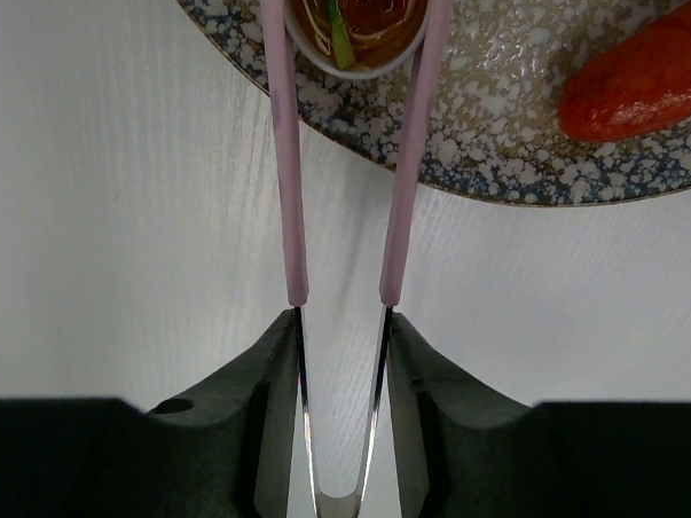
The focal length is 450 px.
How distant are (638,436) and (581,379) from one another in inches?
8.43

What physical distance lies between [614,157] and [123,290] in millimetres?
212

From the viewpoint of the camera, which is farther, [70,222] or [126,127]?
[70,222]

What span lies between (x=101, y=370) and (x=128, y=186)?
11.9 centimetres

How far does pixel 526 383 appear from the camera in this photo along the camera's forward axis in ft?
0.73

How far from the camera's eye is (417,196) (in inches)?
6.88

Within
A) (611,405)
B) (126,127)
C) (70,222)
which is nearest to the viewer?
(611,405)

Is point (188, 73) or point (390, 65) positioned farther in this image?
point (188, 73)

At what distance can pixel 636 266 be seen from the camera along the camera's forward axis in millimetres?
183

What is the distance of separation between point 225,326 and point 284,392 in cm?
14.4

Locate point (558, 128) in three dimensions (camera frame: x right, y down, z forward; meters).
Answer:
(0.071, -0.043, 0.147)

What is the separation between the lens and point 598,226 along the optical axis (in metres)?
0.17

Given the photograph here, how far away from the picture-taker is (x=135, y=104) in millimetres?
165

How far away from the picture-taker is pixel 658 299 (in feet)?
0.63

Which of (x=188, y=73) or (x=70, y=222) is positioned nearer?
(x=188, y=73)

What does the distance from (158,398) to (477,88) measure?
0.23m

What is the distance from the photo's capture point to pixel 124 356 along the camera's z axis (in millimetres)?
236

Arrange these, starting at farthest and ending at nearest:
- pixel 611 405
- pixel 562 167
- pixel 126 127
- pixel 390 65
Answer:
pixel 126 127, pixel 562 167, pixel 390 65, pixel 611 405

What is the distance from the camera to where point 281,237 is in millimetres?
190

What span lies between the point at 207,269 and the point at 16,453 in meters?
0.17

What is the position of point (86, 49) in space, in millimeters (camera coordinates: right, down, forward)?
(-90, -73, 156)

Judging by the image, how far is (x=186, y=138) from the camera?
0.558 feet

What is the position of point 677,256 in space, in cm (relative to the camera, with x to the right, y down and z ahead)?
(13.6, -0.1, 17.9)
